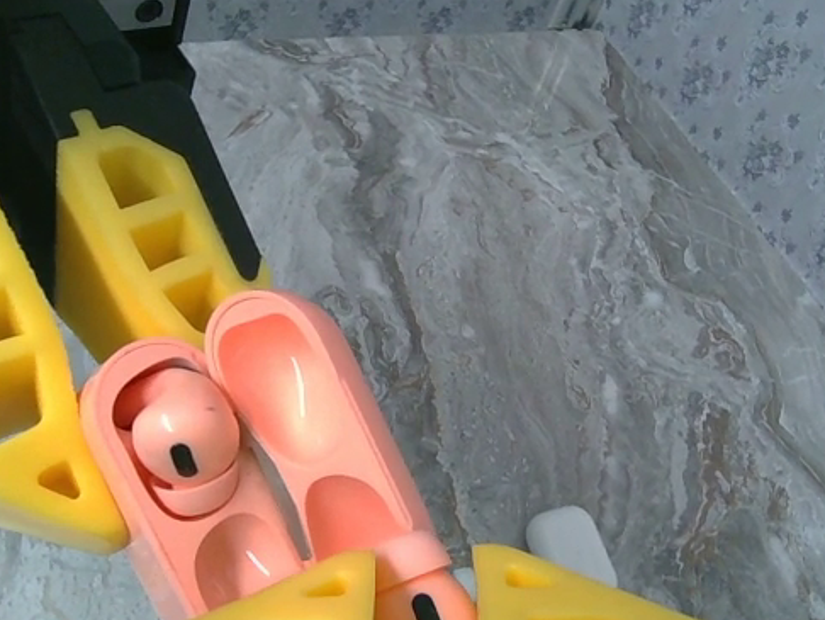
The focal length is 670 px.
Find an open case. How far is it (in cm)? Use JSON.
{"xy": [289, 415], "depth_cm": 10.4}
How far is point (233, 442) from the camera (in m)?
0.100
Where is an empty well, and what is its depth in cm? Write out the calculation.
Position in the image: (238, 554)
Edges: (195, 578), (280, 536)
Size in the image = sqrt((280 - 195)**2 + (578 - 536)**2) = 95 px
Real size ~ 1.4 cm
Depth = focal length * real size / size in the image = 670 * 1.4 / 95 = 9.9 cm
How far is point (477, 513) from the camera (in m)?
0.413
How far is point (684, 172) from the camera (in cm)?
66.2
